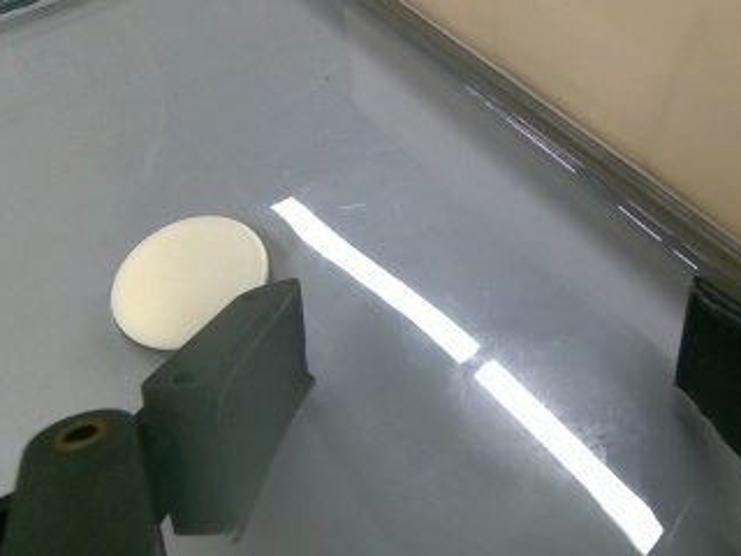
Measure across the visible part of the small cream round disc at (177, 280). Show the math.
True size ≈ 3.5 cm
Edges: (119, 324), (249, 228)
Size in the image = √((249 − 119)² + (324 − 228)²) = 162 px
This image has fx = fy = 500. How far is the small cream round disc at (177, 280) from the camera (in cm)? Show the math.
Depth = focal length × true size / size in the image = 500 × 3.5 / 162 = 10.8 cm
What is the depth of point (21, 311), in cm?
11.6
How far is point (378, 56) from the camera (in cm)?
16.1
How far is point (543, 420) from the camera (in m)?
0.102
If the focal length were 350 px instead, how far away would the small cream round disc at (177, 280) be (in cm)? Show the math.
Depth = focal length × true size / size in the image = 350 × 3.5 / 162 = 7.6 cm
